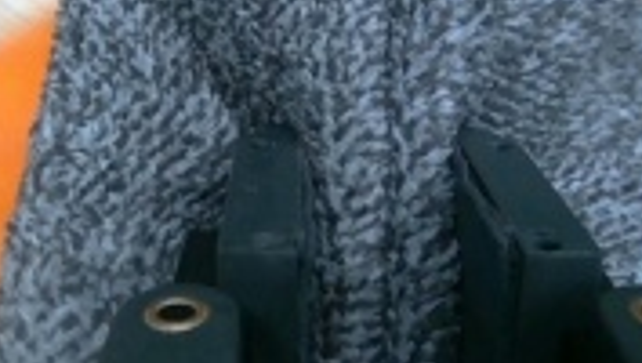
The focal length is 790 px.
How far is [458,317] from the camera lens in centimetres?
9.1

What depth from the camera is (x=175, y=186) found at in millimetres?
99

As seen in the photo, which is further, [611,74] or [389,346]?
[611,74]

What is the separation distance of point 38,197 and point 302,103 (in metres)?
0.04

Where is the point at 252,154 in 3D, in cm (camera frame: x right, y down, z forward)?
(-0.8, -0.3, 9.1)

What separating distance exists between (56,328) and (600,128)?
0.08 m

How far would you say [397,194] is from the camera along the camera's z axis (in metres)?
0.09

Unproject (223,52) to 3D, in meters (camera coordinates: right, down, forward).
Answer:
(-0.012, -0.016, 0.099)

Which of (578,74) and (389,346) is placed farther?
(578,74)

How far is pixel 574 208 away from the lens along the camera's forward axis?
107 millimetres

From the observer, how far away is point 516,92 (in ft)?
0.35

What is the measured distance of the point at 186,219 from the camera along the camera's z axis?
9.8 centimetres

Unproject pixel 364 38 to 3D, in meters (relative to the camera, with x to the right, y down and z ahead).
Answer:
(0.005, -0.017, 0.092)

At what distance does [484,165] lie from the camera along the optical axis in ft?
0.30

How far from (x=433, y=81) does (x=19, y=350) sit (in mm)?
60

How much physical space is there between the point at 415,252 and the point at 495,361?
1.7 cm

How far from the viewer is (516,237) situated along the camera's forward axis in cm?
7.6

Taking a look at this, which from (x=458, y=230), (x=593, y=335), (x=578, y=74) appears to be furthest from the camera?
(x=578, y=74)

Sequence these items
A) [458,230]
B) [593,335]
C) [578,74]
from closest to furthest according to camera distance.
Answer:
[593,335] < [458,230] < [578,74]

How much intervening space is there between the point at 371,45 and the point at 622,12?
0.156 ft

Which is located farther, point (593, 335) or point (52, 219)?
point (52, 219)

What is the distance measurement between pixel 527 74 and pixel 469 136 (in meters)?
0.02

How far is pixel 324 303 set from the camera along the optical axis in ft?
0.29
